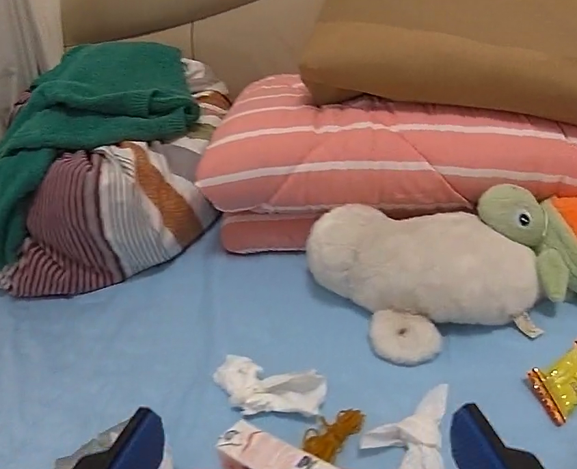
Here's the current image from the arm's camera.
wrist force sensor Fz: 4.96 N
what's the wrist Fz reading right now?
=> The wrist Fz reading is 4.96 N.
How far does the crumpled tissue at column 414, row 459 sit from the spot at pixel column 463, row 124 (centimetres)? Round it. Just the number.
=> 40
I need to know if the spot at pixel column 344, row 73 is closer than 30 centimetres to the camera. Answer yes or no.
=> no
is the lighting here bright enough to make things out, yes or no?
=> Yes
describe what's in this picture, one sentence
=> A bed with a blue sheet holds folded bedding, a green knitted item, plush toys, crumpled white tissues and a few small items, with gripper tips at the bottom edge.
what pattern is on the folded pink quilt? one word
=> Striped
Which is farther away in this picture, the crumpled tissue at column 414, row 459 or the blue bed sheet at column 44, row 376?
=> blue bed sheet
